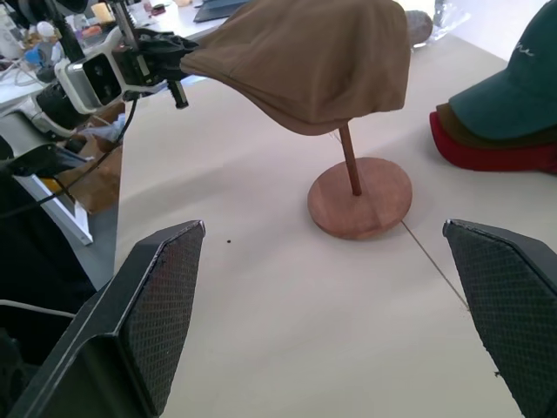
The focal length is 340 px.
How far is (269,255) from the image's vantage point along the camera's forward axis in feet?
1.435

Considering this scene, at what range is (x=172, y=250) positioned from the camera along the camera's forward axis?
0.077m

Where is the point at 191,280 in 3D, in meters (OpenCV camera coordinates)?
(-0.022, 0.019, 0.092)

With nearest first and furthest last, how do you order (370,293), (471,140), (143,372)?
(143,372) < (370,293) < (471,140)

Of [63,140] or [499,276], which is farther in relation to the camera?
[63,140]

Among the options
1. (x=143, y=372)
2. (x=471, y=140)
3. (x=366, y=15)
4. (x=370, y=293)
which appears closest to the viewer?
(x=143, y=372)

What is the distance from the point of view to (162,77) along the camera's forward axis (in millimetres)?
364

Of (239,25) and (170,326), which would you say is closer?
(170,326)

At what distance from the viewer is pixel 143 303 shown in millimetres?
63

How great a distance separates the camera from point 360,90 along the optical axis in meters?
0.289

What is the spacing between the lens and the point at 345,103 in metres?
0.292

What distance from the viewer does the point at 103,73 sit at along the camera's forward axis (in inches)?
13.77

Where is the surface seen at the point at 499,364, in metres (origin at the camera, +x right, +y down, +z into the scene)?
(0.052, 0.036, 0.078)

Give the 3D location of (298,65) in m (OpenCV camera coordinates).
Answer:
(0.019, -0.118, 0.283)

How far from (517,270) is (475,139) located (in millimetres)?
486

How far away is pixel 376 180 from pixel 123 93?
1.117 ft

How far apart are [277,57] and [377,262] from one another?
0.834 ft

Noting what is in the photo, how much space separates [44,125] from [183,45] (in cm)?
18.7

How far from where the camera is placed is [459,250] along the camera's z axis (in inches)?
3.72

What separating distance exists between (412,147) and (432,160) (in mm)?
40

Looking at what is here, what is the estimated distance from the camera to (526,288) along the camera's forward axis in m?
0.068

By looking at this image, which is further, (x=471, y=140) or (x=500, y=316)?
(x=471, y=140)

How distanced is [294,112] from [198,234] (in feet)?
0.725
